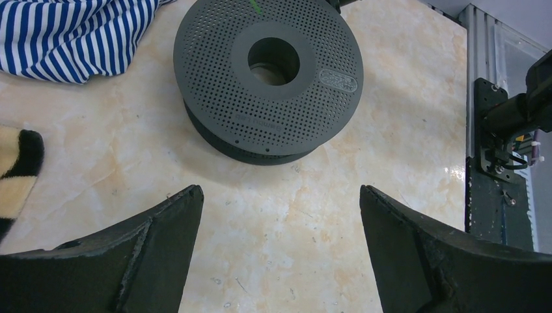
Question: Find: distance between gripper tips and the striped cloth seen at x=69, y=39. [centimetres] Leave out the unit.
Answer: 31.7

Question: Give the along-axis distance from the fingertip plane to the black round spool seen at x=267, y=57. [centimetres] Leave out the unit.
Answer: 21.6

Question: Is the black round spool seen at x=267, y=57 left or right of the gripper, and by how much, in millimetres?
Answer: 16 to the left

